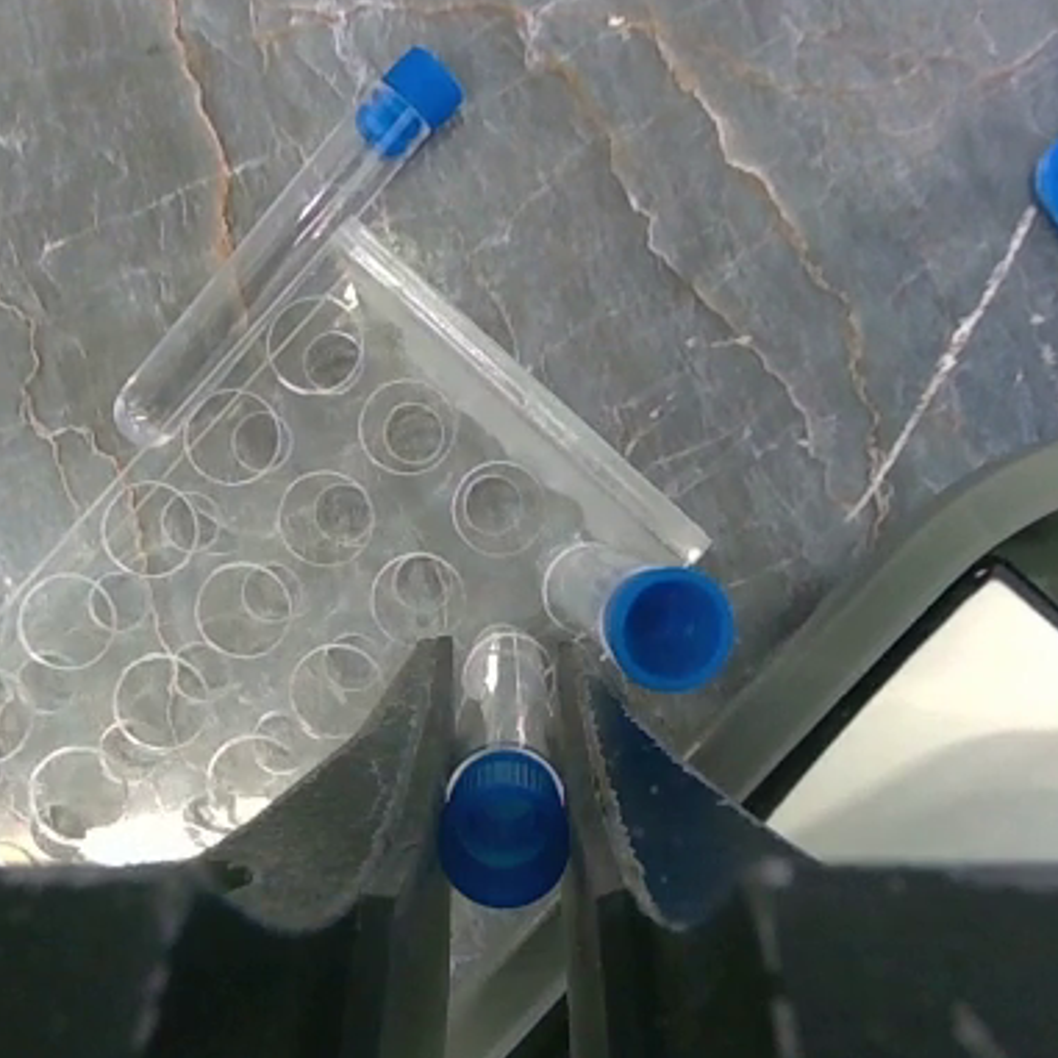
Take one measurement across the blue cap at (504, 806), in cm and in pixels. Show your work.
Real span: about 1.6 cm
Edges: (504, 748), (504, 906)
Span in the image = 906 - 748 = 158 px
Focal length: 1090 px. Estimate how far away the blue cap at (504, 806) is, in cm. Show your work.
Distance from the camera = focal length * real span / span in the image = 1090 * 1.6 / 158 = 11.0 cm
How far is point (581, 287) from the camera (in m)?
0.201
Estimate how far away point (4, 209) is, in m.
0.193
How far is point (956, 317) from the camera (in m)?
0.207
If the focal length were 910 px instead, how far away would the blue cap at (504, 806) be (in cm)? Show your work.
Distance from the camera = focal length * real span / span in the image = 910 * 1.6 / 158 = 9.2 cm
